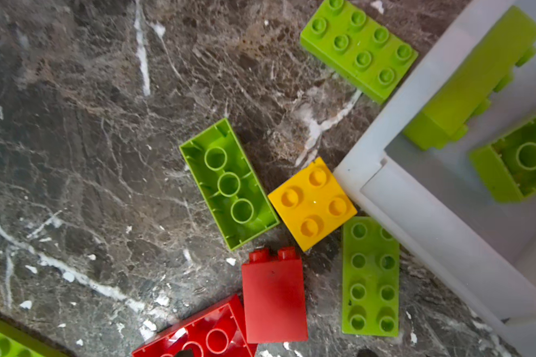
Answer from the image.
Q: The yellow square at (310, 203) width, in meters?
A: 0.031 m
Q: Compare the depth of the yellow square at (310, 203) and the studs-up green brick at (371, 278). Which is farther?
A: the studs-up green brick
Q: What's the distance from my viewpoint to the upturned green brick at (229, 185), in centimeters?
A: 15.7 cm
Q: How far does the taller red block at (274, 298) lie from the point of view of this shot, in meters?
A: 0.140 m
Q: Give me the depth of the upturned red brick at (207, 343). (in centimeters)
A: 15.2 cm
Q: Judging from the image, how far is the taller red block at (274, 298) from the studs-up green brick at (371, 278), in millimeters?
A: 58 mm
